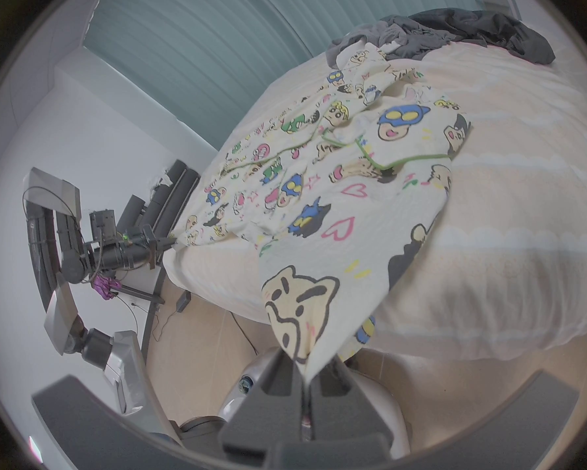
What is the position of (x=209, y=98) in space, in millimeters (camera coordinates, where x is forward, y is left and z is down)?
(1446, 919, -1483)

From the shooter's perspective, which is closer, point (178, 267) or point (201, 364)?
point (178, 267)

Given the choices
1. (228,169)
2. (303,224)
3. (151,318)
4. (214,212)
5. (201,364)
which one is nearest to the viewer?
(303,224)

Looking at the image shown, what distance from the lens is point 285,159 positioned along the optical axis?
9.52 inches

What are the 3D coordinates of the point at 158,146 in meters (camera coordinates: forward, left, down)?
(1.562, 1.603, -1.057)

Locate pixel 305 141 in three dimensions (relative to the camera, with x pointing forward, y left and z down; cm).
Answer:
(23.4, -1.8, -13.9)

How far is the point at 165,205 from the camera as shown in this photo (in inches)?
63.04

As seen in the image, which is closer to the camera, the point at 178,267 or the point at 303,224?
the point at 303,224

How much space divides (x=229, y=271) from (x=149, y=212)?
1888 millimetres

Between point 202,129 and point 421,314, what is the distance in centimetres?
256.9

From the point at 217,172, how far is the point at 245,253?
0.371 metres

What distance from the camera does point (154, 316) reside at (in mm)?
1510

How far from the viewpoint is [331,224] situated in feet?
0.410

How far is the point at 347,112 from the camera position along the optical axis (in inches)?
7.97

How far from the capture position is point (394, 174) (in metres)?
0.123

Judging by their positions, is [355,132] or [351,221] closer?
[351,221]

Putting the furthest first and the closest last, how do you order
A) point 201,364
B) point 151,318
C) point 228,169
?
point 151,318, point 201,364, point 228,169

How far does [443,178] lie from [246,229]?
21.3cm

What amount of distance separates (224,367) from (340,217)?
0.956m

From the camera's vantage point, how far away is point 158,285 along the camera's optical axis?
5.352 feet

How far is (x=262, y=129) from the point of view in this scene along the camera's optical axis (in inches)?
17.50

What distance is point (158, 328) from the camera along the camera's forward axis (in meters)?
1.356

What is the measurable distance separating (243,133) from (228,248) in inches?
21.27
